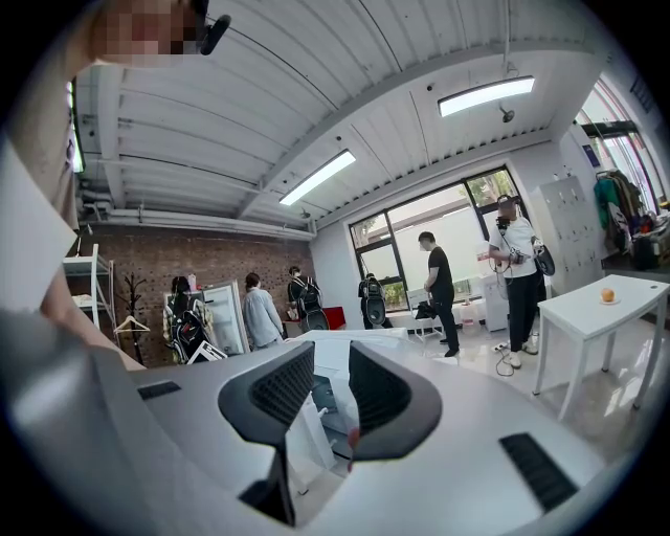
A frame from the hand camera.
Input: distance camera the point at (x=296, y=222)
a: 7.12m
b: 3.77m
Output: b: 3.77m
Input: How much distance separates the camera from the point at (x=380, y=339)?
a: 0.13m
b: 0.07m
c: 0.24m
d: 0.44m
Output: d: 0.44m
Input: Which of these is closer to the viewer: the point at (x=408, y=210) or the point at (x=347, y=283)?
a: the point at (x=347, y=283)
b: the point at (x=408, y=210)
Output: b: the point at (x=408, y=210)
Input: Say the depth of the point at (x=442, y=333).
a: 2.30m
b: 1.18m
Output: a: 2.30m
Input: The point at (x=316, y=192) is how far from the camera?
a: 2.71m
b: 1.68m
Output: a: 2.71m
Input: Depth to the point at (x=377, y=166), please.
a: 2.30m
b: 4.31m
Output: a: 2.30m
